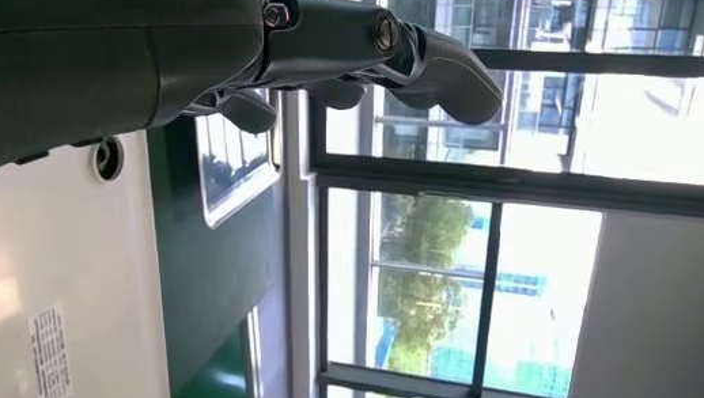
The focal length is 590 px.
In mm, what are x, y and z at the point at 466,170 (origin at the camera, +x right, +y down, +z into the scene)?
(545, -133, 2846)

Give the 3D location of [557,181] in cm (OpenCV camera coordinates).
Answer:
(93.4, -7.8, 271.7)

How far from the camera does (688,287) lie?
250.4cm

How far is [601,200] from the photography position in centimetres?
265.1

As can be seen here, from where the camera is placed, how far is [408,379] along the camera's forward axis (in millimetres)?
3349

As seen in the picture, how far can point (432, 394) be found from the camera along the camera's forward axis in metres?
3.279

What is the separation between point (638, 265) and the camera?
2.544 metres

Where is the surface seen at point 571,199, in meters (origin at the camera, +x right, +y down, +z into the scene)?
(0.987, 0.003, 2.690)

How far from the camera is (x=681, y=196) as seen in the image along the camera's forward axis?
2.566 meters

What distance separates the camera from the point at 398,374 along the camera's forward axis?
3.371m

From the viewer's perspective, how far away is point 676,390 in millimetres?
2630

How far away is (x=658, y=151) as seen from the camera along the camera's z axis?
2.552 m
